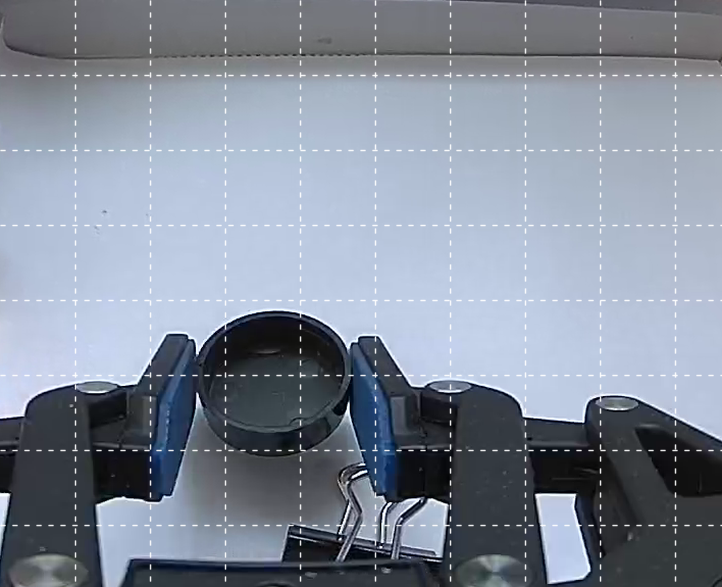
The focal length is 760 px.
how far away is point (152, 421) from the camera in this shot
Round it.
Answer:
4 inches.
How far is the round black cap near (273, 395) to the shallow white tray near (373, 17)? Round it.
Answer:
6 inches.
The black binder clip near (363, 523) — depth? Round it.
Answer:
7 inches.
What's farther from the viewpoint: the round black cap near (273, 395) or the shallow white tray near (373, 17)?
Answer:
The shallow white tray.
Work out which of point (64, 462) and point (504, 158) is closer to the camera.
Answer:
Point (64, 462).
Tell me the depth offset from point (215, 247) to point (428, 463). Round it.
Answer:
-4 inches.
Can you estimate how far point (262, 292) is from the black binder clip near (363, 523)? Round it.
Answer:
3 inches.
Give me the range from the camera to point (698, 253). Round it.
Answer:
9 inches.
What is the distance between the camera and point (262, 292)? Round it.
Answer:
8 inches.
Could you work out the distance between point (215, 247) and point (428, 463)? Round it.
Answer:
5 inches.
